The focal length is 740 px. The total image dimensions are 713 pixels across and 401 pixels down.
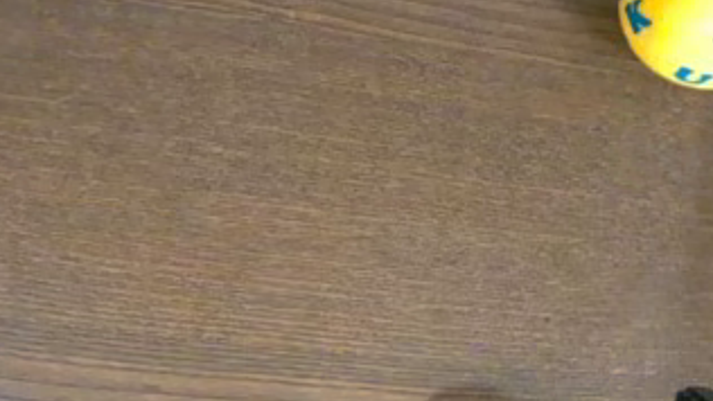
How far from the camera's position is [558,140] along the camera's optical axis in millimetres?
302

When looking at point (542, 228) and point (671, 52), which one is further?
point (542, 228)

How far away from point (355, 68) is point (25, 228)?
14.4 centimetres

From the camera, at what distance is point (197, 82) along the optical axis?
0.290m

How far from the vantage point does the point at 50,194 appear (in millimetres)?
279

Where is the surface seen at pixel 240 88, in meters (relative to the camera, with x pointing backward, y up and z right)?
(-0.292, 0.045, -0.047)

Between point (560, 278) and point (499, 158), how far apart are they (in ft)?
0.174

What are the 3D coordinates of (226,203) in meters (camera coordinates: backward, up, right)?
(-0.286, -0.001, -0.051)

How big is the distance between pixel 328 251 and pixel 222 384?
64 mm

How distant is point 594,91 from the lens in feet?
1.003

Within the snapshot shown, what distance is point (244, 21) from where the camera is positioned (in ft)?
0.967

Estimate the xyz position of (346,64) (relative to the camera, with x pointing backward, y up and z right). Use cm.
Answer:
(-29.7, 5.6, -0.5)

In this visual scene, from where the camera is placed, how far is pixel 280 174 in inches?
11.38

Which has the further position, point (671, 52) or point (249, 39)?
point (249, 39)

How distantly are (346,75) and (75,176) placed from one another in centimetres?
11.4

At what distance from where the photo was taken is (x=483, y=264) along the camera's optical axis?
0.293m

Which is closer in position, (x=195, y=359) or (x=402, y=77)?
(x=195, y=359)

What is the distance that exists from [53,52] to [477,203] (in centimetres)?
18.0

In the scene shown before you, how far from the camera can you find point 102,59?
0.287 meters

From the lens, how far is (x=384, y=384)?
0.932ft

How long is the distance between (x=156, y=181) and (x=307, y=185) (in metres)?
0.059
